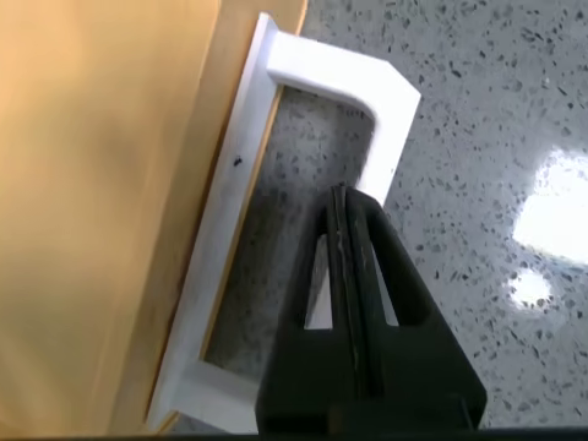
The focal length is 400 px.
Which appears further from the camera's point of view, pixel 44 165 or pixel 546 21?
pixel 546 21

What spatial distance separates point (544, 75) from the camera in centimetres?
15.5

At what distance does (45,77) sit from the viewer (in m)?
0.118

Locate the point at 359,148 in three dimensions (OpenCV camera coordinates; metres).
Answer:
(0.029, -0.032, 0.173)

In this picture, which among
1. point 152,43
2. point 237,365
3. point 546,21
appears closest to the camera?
point 152,43

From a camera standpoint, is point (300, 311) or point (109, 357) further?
point (109, 357)

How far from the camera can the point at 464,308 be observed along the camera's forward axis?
169 mm

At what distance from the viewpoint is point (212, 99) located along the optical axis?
4.44 inches

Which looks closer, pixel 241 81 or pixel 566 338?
pixel 241 81

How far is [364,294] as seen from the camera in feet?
0.272

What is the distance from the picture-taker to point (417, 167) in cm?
16.9

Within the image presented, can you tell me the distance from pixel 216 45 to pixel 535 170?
0.441 ft

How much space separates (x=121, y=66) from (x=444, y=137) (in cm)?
12.4

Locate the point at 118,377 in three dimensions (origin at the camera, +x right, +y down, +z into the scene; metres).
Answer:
(-0.051, 0.046, 0.116)

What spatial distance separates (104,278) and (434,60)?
149 mm

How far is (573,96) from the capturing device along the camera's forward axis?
153 millimetres

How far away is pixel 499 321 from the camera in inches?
6.57

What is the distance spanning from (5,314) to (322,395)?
116 millimetres

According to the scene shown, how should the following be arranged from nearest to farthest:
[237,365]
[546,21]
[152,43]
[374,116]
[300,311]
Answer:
1. [300,311]
2. [152,43]
3. [374,116]
4. [546,21]
5. [237,365]

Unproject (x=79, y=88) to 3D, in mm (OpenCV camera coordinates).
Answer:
(-62, -38, 116)

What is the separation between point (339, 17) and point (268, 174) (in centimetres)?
7.5

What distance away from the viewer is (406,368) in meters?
0.068

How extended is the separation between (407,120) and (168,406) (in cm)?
13.6
